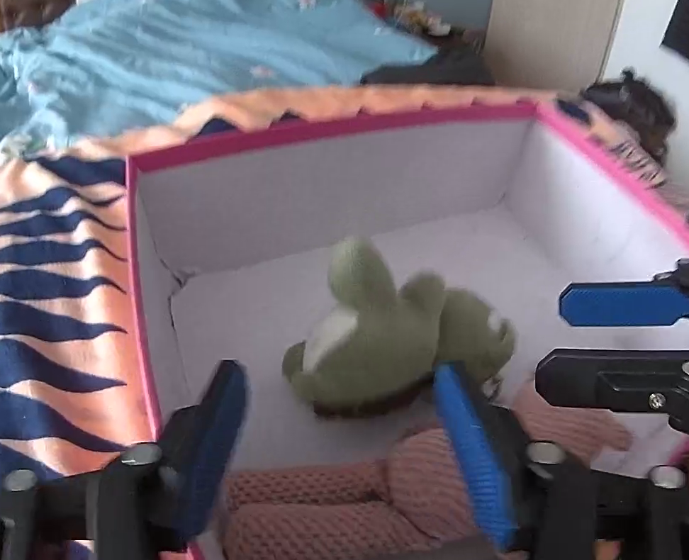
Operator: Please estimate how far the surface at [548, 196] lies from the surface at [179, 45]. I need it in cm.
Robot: It comes to 102.3 cm.
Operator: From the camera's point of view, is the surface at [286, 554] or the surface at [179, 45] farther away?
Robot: The surface at [179, 45], it's more distant.
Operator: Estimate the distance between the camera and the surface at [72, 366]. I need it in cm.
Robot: It's about 23.2 cm away.
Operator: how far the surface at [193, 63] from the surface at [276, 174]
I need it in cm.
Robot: Estimated: 77.5 cm.
